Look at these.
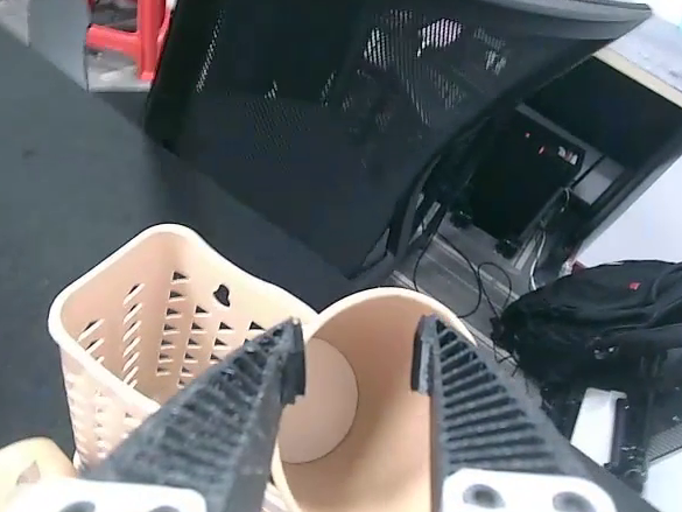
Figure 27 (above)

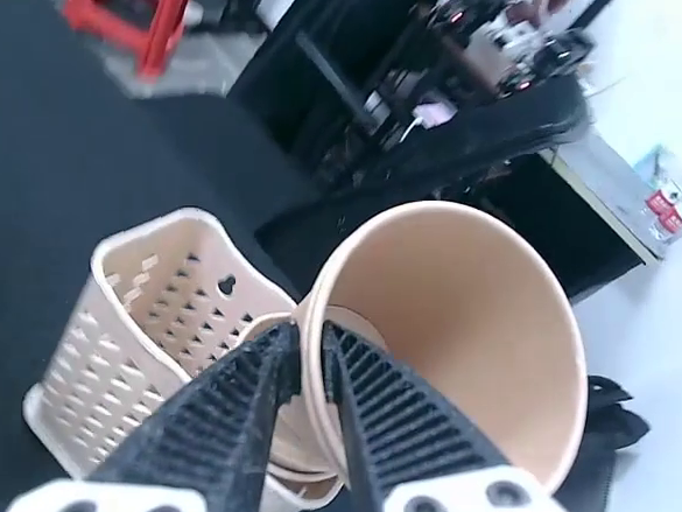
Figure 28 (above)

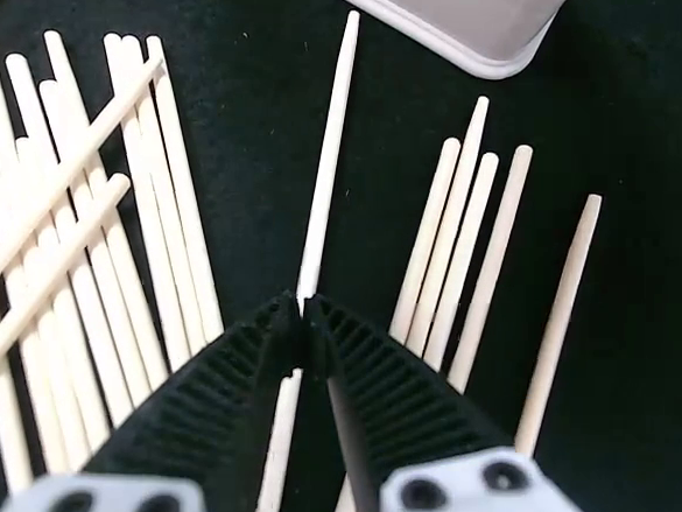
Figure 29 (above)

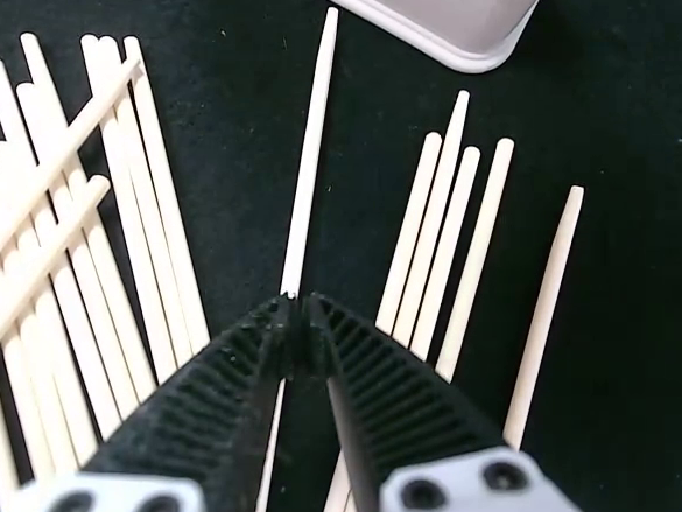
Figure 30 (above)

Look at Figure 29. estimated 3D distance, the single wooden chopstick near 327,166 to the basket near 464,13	68 mm
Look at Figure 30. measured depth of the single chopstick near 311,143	179 mm
